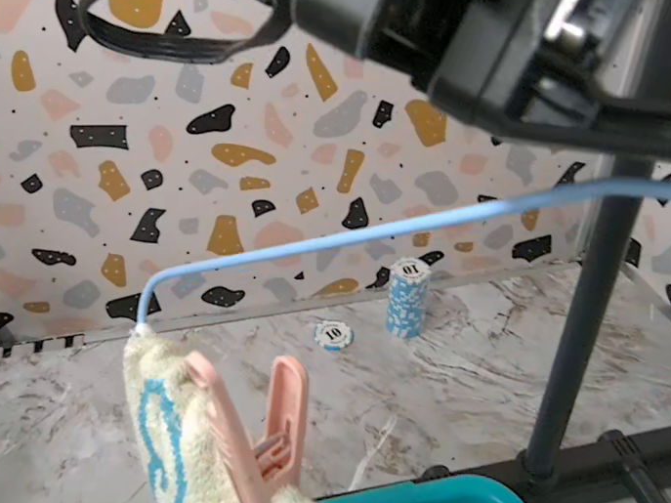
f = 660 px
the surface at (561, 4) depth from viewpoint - 0.102 metres
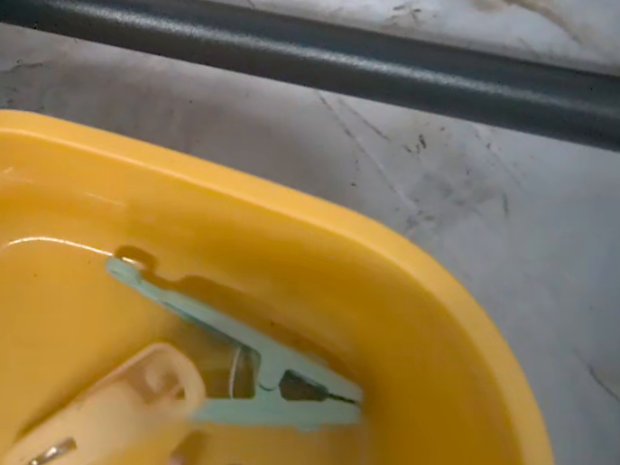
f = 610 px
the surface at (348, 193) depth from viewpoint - 0.207 metres
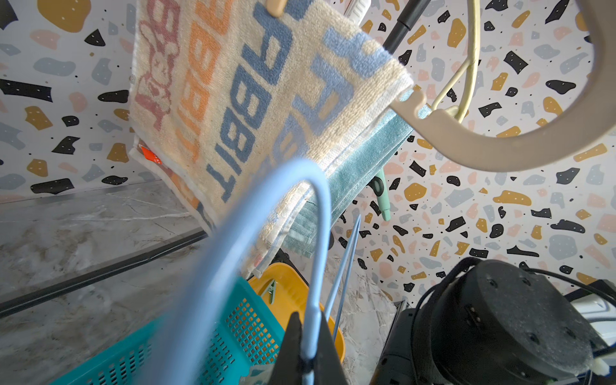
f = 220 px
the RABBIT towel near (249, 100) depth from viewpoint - 0.211 metres
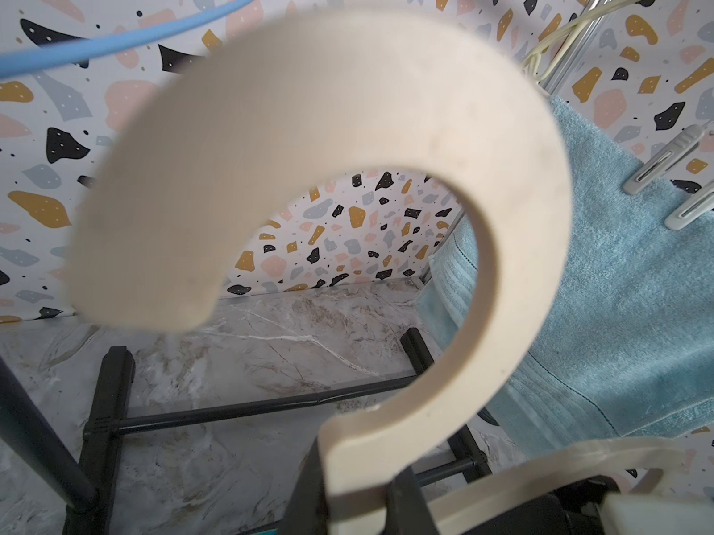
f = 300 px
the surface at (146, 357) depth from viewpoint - 0.479 metres
